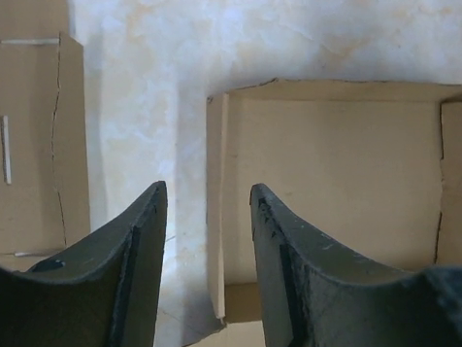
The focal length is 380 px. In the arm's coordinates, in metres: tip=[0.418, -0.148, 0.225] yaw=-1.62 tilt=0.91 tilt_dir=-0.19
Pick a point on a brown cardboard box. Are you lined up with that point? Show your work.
Brown cardboard box: pixel (392, 165)
Going straight down, the gripper lands at: (178, 171)
Error right in the image ~ 0.222 m
Error up in the image ~ 0.003 m
Image right, in the arm's axes = (cos(yaw), sin(yaw)) = (cos(-1.62), sin(-1.62)) = (-0.049, -0.999)
Image up, in the arm's axes = (-sin(yaw), cos(yaw)) = (0.999, -0.049)
Move = error right * image right + error up * image up = 0.222 * (-0.049, -0.999) + 0.003 * (0.999, -0.049) = (-0.008, -0.222) m
Goal = tip + move = (0.418, -0.148) + (-0.008, -0.222) = (0.410, -0.370) m
Distance to move = sqrt((-0.008)**2 + (-0.222)**2) = 0.222 m
Lined up (within 0.02 m)? 0.222 >= 0.02, so no
